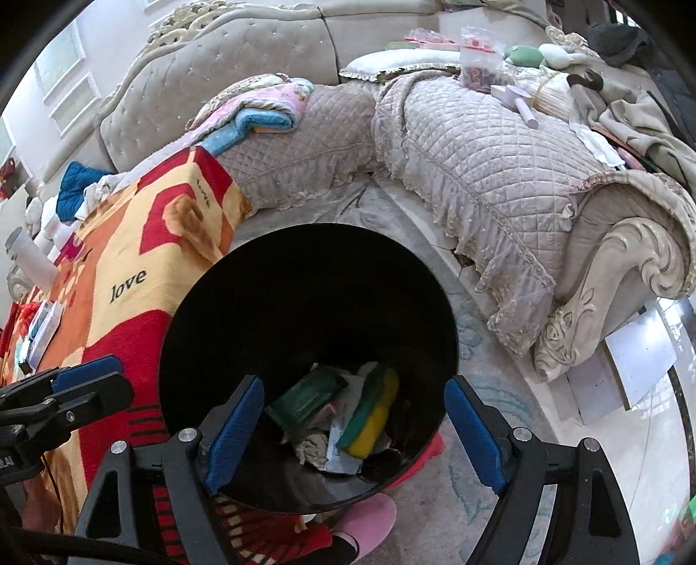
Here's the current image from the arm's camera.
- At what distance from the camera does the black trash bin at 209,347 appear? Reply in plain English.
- Approximately 8.1 inches.
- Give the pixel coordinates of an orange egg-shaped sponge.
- I don't see the orange egg-shaped sponge anywhere in the frame.
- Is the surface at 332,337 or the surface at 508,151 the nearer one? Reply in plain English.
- The surface at 332,337 is the nearer one.
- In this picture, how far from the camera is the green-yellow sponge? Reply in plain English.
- About 9.9 inches.
